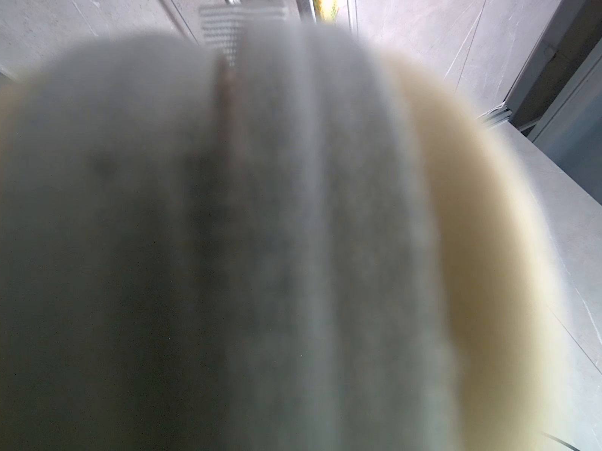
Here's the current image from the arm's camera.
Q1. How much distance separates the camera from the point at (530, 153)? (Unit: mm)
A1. 803 millimetres

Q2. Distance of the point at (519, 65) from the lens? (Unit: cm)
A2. 72.1 centimetres

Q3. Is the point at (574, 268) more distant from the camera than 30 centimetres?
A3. yes

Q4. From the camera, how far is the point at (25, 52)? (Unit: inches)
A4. 11.0 inches

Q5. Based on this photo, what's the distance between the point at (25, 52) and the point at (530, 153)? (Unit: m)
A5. 1.144 metres

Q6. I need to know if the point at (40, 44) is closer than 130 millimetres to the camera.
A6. no

